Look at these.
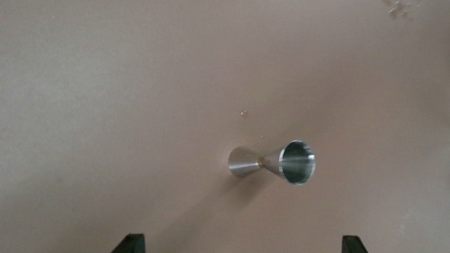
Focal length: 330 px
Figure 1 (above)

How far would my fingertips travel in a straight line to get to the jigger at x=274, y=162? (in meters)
0.204
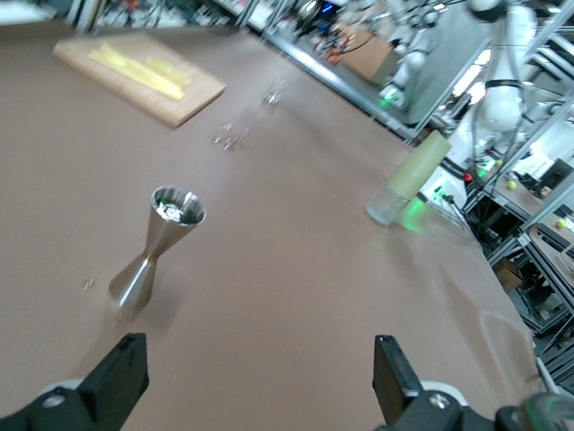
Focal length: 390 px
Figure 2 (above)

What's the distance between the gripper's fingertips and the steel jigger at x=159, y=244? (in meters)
0.195
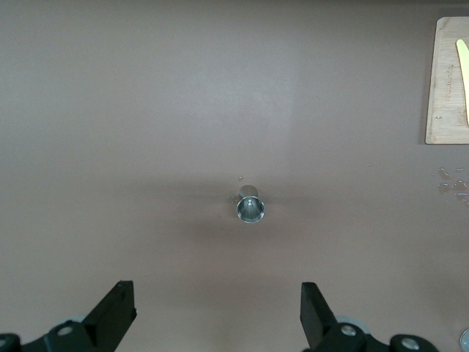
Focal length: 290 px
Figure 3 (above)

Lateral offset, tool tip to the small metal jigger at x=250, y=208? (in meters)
right 0.034
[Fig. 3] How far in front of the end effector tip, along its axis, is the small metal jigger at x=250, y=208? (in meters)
0.324
